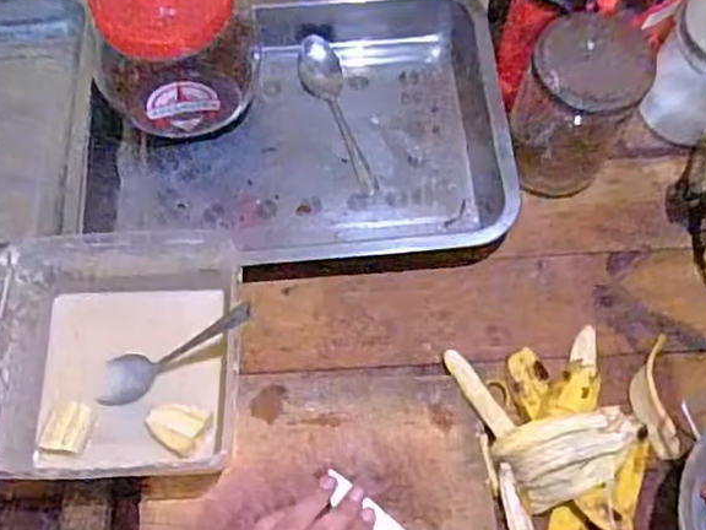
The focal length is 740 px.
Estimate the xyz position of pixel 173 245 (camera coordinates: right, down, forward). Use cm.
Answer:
(-12.8, -1.4, 52.4)

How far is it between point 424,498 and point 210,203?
11.52 inches

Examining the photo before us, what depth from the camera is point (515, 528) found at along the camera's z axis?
516mm

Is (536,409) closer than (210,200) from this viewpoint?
Yes

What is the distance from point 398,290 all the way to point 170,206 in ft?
0.663

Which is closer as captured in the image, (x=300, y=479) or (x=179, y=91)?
(x=300, y=479)

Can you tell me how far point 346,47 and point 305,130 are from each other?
0.094 meters

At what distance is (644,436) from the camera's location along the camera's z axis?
0.542 metres

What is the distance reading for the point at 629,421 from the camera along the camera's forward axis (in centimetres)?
53.8

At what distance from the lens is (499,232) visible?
561 millimetres

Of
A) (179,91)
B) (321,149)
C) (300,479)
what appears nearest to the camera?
(300,479)

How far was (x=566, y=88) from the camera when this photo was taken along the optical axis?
20.42 inches

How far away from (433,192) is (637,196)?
0.165 m

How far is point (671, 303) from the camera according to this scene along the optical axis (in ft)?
1.947

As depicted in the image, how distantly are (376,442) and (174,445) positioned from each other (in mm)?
143

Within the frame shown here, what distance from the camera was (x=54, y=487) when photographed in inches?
20.09

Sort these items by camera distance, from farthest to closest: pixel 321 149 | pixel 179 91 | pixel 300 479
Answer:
1. pixel 321 149
2. pixel 179 91
3. pixel 300 479

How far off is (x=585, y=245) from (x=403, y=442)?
8.50 inches

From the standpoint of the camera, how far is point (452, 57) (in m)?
0.670

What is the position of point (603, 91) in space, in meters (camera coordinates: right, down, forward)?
(0.167, -0.116, 0.512)

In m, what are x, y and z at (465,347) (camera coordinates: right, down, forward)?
(0.086, 0.064, 0.577)

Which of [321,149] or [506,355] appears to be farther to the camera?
[321,149]

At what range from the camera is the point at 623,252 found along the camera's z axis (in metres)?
0.597
